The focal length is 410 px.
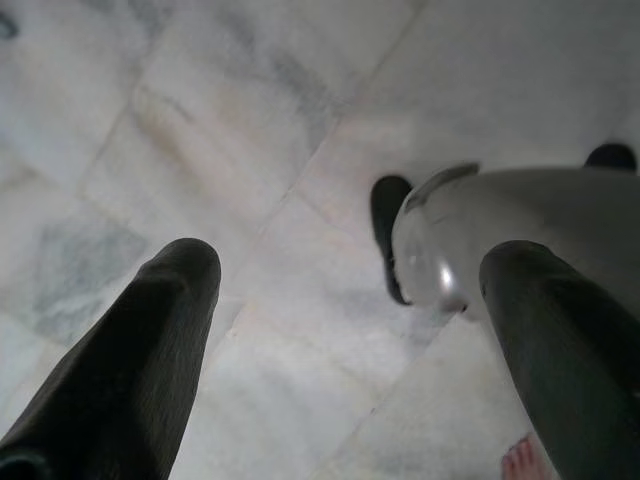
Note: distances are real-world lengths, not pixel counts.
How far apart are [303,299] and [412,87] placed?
0.333 metres

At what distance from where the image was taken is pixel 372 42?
532 mm

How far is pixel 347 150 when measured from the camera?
0.559m

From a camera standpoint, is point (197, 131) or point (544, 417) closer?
point (544, 417)

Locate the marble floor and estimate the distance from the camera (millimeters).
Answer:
(249, 120), 560 millimeters

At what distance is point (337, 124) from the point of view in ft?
1.818

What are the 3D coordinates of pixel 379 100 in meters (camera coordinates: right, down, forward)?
(0.076, -0.189, 0.545)

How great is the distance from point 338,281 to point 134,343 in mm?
538

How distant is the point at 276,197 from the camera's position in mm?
578

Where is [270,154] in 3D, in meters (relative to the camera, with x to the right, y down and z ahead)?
(-0.073, -0.121, 0.567)

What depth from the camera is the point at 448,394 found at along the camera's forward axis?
2.022 ft

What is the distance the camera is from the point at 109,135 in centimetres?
57.7

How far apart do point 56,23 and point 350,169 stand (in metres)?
0.448

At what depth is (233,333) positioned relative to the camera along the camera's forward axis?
2.038ft

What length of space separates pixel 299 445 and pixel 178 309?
0.657m

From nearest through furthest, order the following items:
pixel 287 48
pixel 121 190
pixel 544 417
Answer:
pixel 544 417
pixel 287 48
pixel 121 190

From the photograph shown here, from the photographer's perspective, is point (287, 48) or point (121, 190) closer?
point (287, 48)

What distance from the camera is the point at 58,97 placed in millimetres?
571
